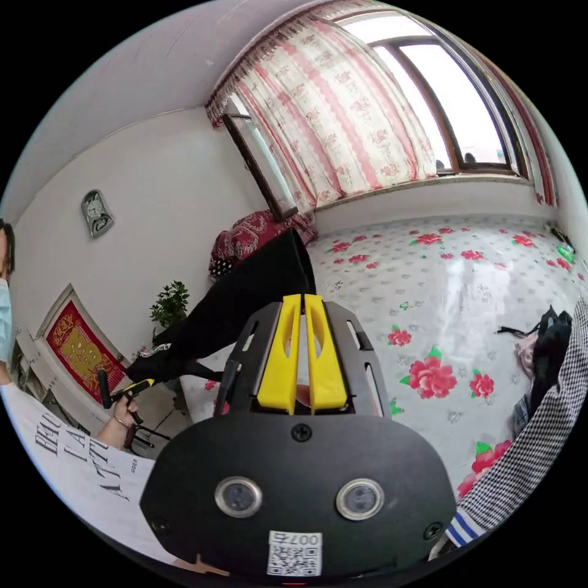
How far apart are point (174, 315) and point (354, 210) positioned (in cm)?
216.3

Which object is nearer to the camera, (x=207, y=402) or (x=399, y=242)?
(x=207, y=402)

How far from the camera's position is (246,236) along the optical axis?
1747 millimetres

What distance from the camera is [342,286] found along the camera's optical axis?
3.485 feet

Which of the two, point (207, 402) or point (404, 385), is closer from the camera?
point (404, 385)

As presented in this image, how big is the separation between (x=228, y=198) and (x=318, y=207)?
1.207 metres

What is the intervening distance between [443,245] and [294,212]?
1.743 m

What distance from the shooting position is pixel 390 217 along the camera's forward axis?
1544 millimetres

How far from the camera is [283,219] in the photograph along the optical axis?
1.978m

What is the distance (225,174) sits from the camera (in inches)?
73.55

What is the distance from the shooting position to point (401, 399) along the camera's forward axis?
407mm

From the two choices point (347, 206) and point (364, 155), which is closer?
point (364, 155)

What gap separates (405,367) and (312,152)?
208.1 centimetres

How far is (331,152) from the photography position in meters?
1.384

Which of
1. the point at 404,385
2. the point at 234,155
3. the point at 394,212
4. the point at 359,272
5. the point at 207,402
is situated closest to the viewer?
the point at 404,385

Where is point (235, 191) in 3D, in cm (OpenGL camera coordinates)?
(-82.7, 149.7, -202.8)

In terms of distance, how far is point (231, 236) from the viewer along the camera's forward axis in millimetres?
1706

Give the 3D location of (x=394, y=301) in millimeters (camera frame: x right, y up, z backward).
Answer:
(483, -6, -758)

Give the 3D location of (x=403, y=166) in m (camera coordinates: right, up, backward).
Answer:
(1.012, 1.239, -1.127)

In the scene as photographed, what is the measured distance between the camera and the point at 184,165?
1.488 m

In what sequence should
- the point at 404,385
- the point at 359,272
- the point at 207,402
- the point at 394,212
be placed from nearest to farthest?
1. the point at 404,385
2. the point at 207,402
3. the point at 359,272
4. the point at 394,212

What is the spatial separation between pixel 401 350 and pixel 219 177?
262.5 centimetres

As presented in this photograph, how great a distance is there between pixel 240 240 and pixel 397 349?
1.702 m
